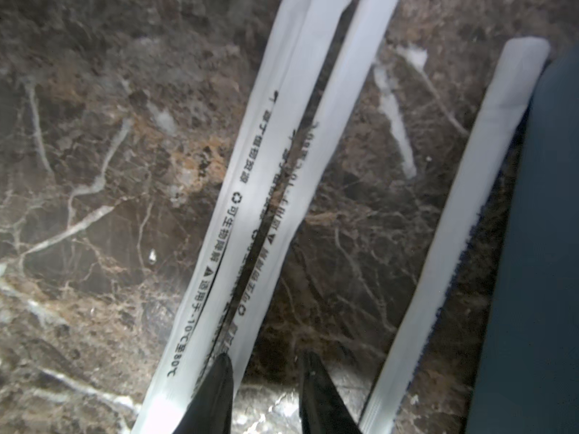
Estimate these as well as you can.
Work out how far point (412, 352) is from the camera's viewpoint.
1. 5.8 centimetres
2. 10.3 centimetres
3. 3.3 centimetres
2. 10.3 centimetres
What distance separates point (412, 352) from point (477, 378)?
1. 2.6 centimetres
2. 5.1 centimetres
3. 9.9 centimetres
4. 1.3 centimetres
1. 2.6 centimetres
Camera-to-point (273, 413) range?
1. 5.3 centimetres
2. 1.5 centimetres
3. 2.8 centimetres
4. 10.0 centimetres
4. 10.0 centimetres
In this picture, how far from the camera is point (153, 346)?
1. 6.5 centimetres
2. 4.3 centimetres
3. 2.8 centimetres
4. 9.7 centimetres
4. 9.7 centimetres
